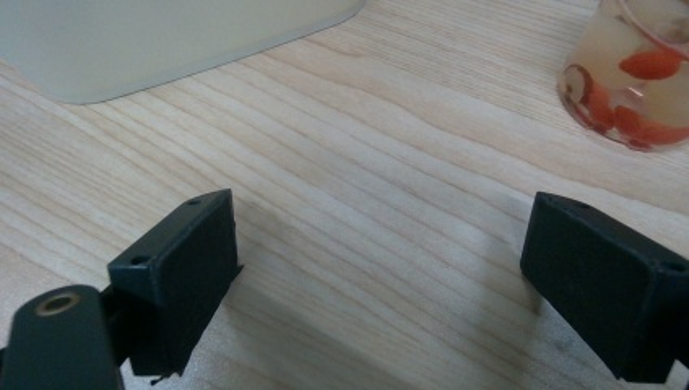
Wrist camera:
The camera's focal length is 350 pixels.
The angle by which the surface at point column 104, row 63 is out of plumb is 1°.
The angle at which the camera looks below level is 63°.
